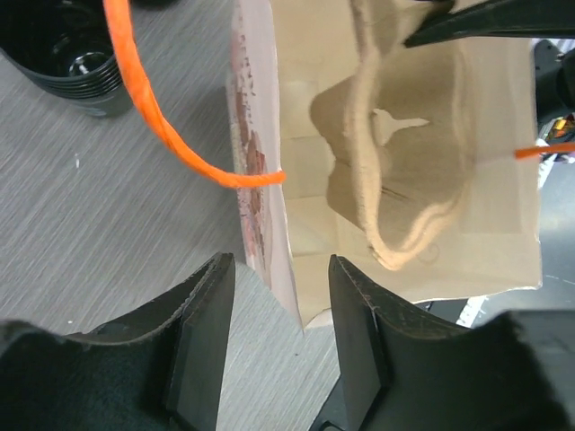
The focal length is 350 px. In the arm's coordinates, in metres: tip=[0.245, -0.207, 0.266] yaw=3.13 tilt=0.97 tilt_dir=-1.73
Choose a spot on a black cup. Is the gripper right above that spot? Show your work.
Black cup: at (57, 40)
Spot straight below the gripper: (232, 251)
Error right in the picture ≈ -0.162 m
Error up in the picture ≈ 0.185 m
Picture right, in the arm's axes = (cos(yaw), sin(yaw)) = (cos(3.13), sin(3.13)) = (-1.000, 0.012)
Picture up, in the arm's axes = (-sin(yaw), cos(yaw)) = (-0.012, -1.000)
Move = error right × picture right + error up × picture up = -0.162 × (-1.000, 0.012) + 0.185 × (-0.012, -1.000) = (0.160, -0.187) m
Goal = tip + move = (0.245, -0.207) + (0.160, -0.187) = (0.405, -0.394) m
Length of the move = √(0.160² + (-0.187)²) = 0.246 m
Lined up (within 0.02 m)? 0.246 ≥ 0.02, so no
